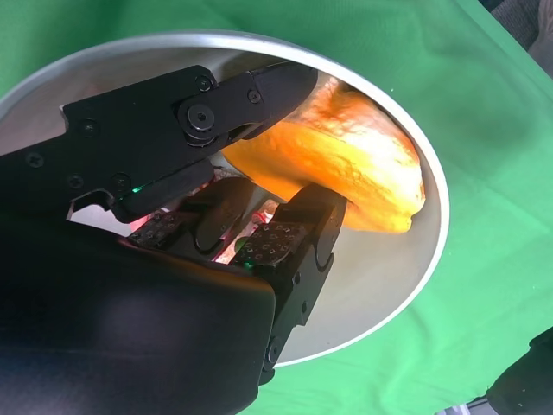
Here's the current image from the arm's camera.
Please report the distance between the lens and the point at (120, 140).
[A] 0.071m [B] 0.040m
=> [A] 0.071m
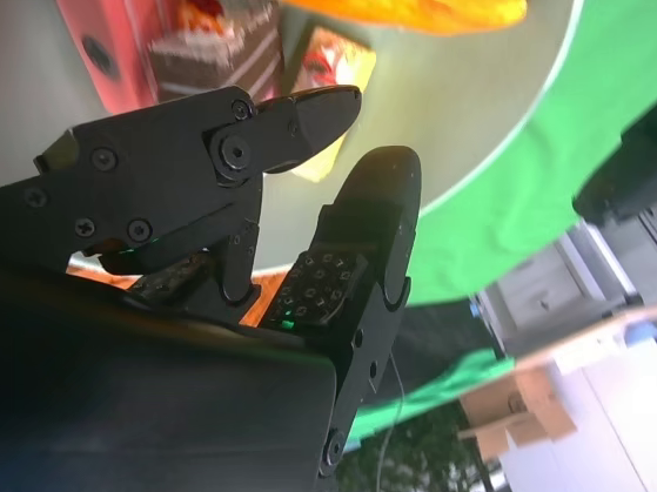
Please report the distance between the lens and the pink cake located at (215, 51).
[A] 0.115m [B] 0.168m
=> [B] 0.168m
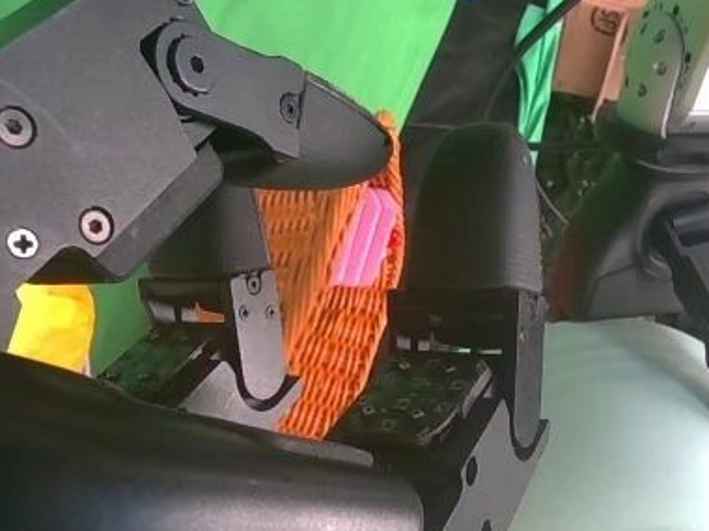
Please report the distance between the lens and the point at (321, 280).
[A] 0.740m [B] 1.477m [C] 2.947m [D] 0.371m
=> [D] 0.371m
